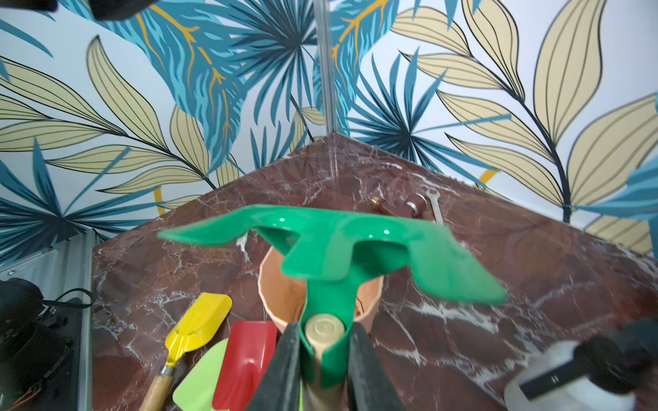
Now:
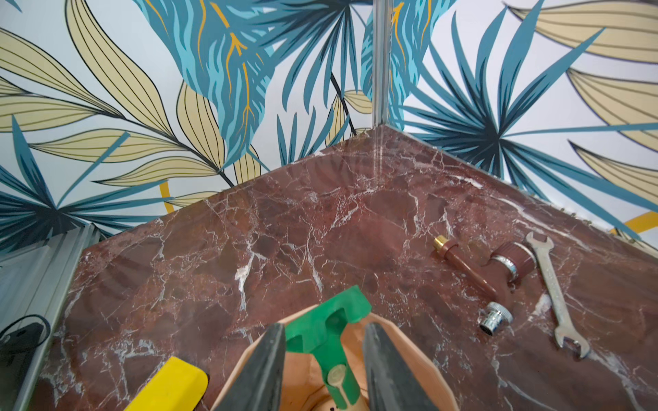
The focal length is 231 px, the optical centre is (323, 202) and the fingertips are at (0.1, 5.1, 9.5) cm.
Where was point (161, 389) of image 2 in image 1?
[203, 306]
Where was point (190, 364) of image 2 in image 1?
[217, 294]
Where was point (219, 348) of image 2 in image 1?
[235, 284]
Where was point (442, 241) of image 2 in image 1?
[376, 199]
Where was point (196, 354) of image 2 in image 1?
[219, 290]
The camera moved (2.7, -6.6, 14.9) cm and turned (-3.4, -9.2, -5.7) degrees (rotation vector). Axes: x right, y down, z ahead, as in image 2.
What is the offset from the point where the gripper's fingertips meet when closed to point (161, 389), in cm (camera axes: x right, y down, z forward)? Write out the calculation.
Same point in image 1: (203, 306)
Lens distortion: small
Corrected for the turn = (203, 306) rotated by (3.4, 9.2, 5.7) degrees = (241, 274)
Shift in y = 274 - 389 = -115 px
Pixels from centre = 274 - 202 = 72 px
Depth = (focal length * move down - pixels from centre * move ahead) / shift = (231 * (-6.6) - 72 * 14.9) / (-115) = (-1524.6 - 1072.8) / (-115) = -2597.4 / (-115) = 22.6 cm
Right of the camera ~ -15.8 cm
Down from the camera ~ 17.2 cm
Offset = (right, down, depth) - fingertips = (-15.8, 17.2, 22.6) - (0.1, 5.1, 9.5) = (-15.9, 12.1, 13.1) cm
Between the fingers? no
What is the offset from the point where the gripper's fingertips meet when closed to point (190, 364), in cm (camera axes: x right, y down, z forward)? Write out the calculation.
Same point in image 1: (217, 294)
Lens distortion: small
Corrected for the turn = (217, 294) rotated by (3.4, 9.2, 5.7) degrees = (254, 265)
Shift in y = 265 - 364 = -99 px
Pixels from centre = 265 - 202 = 63 px
Depth = (focal length * move down - pixels from centre * move ahead) / shift = (231 * (-6.6) - 63 * 14.9) / (-99) = (-1524.6 - 938.7) / (-99) = -2463.3 / (-99) = 24.9 cm
Right of the camera ~ -14.4 cm
Down from the camera ~ 16.4 cm
Offset = (right, down, depth) - fingertips = (-14.4, 16.4, 24.9) - (0.1, 5.1, 9.5) = (-14.5, 11.3, 15.4) cm
Between the fingers? no
